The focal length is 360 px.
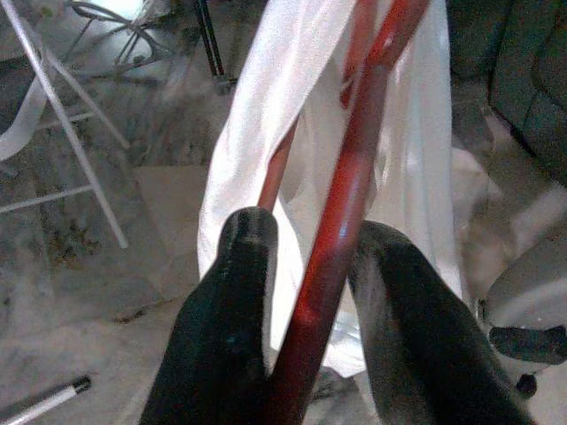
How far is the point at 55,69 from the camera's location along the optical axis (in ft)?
2.868

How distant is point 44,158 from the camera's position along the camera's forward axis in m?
1.185

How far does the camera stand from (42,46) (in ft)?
2.712

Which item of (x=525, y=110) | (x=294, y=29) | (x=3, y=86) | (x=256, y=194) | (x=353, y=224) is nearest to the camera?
(x=353, y=224)

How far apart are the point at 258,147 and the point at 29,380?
0.935 m

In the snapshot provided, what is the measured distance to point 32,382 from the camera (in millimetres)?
792

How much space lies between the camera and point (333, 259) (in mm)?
71

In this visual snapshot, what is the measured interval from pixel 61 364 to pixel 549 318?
3.039 feet

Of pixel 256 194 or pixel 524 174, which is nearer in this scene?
pixel 256 194

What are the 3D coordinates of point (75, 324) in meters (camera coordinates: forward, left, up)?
(0.852, 0.501, -0.264)

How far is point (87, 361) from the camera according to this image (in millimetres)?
803

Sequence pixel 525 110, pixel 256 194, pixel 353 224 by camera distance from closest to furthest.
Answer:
pixel 353 224
pixel 256 194
pixel 525 110

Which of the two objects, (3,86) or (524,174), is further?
(524,174)

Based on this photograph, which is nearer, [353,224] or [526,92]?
[353,224]

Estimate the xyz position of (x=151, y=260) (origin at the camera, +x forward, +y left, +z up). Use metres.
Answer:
(0.914, 0.342, -0.120)

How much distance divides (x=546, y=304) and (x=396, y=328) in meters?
0.419

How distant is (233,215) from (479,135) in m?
1.160

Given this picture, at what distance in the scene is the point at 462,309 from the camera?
64 mm

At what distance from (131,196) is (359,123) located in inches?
41.99

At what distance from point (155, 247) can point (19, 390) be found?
1.355ft

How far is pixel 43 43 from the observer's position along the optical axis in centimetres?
83.7

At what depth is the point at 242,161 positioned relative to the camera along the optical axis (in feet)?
0.536

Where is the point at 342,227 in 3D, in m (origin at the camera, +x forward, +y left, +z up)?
(0.073, -0.011, -0.003)
